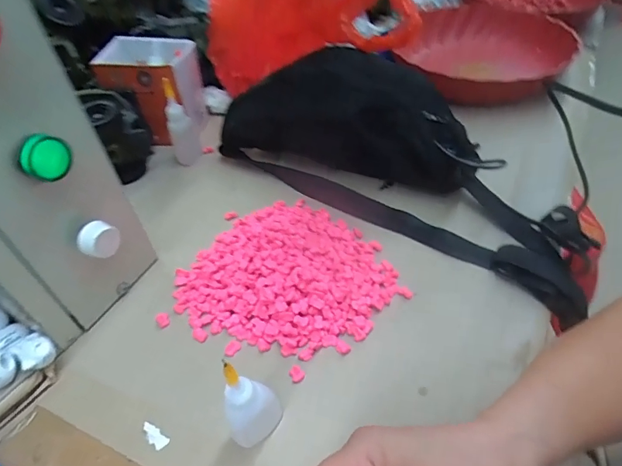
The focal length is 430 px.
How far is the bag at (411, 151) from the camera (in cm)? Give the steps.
Opposite edges: (224, 116), (587, 305)
Actual size: about 39.4 cm
Size in the image = sqrt((587 - 224)^2 + (305 - 116)^2) = 409 px
Distance from the camera = focal length * actual size / size in the image = 430 * 39.4 / 409 = 41.4 cm
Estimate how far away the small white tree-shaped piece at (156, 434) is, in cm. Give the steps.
Opposite edges: (143, 423), (167, 446)
Actual size: about 2.2 cm
Size in the image = sqrt((167 - 143)^2 + (446 - 423)^2) = 33 px
Distance from the camera = focal length * actual size / size in the image = 430 * 2.2 / 33 = 28.7 cm
